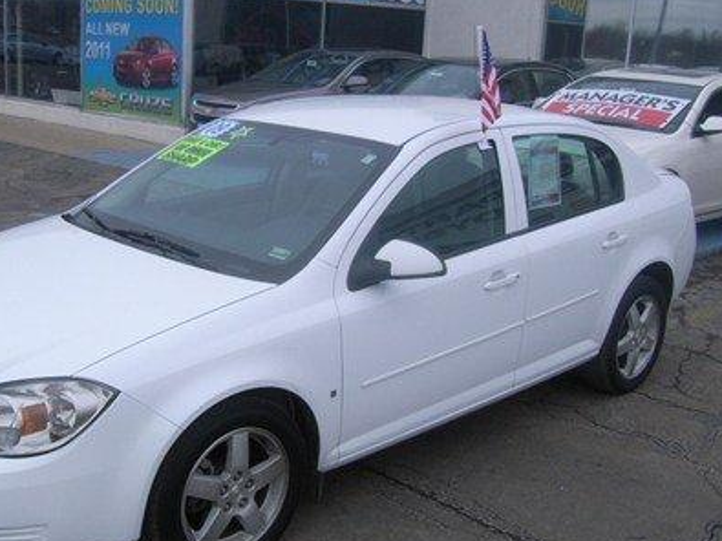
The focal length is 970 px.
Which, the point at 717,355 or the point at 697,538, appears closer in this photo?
the point at 697,538

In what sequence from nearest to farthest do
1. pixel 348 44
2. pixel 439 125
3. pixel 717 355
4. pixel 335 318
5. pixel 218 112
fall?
pixel 335 318
pixel 439 125
pixel 717 355
pixel 218 112
pixel 348 44

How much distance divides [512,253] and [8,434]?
2306mm

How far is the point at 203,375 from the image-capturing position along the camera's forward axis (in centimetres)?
311

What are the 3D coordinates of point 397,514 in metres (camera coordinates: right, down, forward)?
(0.14, 0.98, 3.91)

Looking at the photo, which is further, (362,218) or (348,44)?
(348,44)

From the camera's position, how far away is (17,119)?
17.3 meters

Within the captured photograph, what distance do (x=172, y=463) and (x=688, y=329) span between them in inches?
176

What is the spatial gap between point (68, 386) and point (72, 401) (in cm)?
5

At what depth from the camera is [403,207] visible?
3897 millimetres

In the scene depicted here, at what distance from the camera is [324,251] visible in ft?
11.8

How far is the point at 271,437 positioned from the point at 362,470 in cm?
95

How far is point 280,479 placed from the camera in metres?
3.51

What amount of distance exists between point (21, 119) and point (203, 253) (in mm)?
14937

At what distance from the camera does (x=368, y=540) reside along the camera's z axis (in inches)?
146

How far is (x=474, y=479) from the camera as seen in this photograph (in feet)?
13.9

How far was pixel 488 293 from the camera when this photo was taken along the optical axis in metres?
4.16

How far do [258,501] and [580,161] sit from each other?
8.15 feet

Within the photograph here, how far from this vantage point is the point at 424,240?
3957mm

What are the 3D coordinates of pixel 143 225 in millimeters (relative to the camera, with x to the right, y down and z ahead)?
(-931, -192, 4082)

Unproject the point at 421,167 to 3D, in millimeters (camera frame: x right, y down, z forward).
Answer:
(244, -423, 3983)

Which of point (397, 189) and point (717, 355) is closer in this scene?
point (397, 189)

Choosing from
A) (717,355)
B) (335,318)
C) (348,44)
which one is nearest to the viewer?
(335,318)
